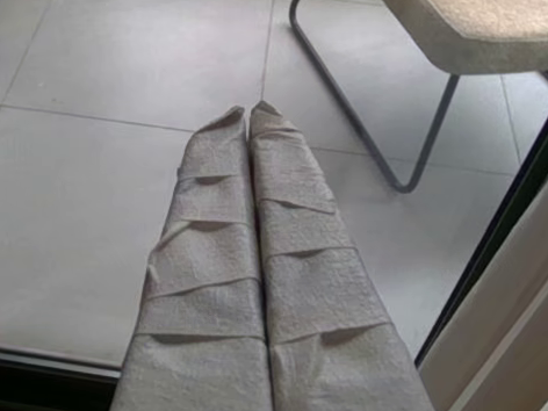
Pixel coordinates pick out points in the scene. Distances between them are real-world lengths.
The distance of pixel [74, 50] from pixel [70, 217] is about 41 centimetres.
From the camera's viewpoint, the farther of pixel [34, 348] and pixel [373, 215] is pixel [373, 215].
Seen from the camera, pixel [74, 50] lies further off than pixel [70, 217] by about 23 centimetres.
Between pixel [384, 55] and pixel [50, 243], the lens is nearest to pixel [50, 243].
Pixel [50, 243] lies at a distance from pixel [347, 163] of about 55 centimetres.
